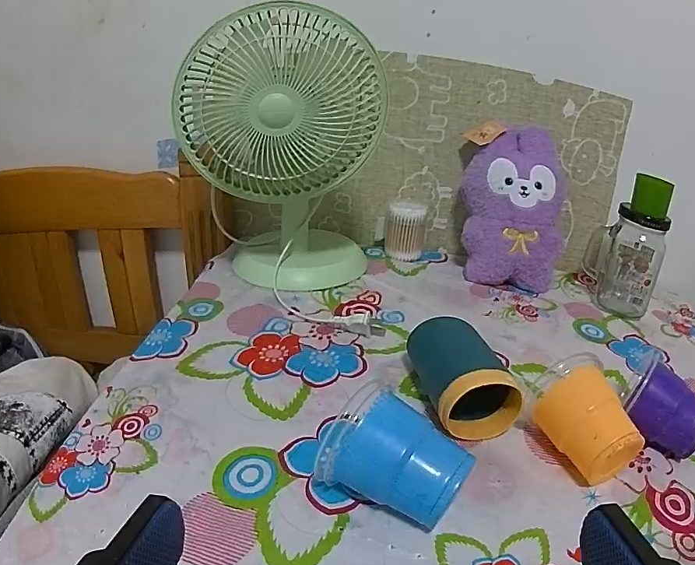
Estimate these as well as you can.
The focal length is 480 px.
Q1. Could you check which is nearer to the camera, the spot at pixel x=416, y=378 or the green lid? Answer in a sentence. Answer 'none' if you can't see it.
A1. For the spot at pixel x=416, y=378 versus the green lid, closer to the camera is the spot at pixel x=416, y=378.

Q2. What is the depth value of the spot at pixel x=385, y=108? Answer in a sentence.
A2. In camera coordinates, the spot at pixel x=385, y=108 has a depth of 47.7 cm.

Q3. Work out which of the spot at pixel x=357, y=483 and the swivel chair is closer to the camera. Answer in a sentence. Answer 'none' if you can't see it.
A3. none

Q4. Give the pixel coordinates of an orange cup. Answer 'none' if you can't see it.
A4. x=589, y=422

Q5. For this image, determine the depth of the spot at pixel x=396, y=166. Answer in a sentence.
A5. From the viewpoint of this photo, the spot at pixel x=396, y=166 is 67.6 cm away.

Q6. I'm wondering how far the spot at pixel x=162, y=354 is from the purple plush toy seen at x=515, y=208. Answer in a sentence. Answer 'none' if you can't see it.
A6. The segment joining the purple plush toy seen at x=515, y=208 and the spot at pixel x=162, y=354 has a length of 44.6 cm.

